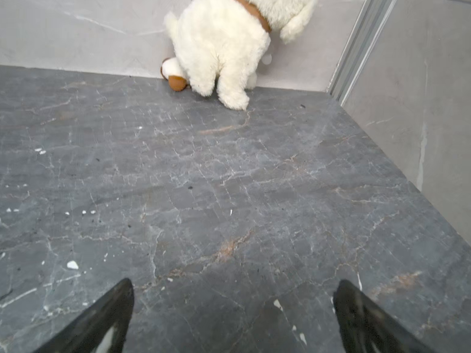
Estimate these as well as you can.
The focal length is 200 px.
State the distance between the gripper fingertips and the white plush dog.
30.1 cm
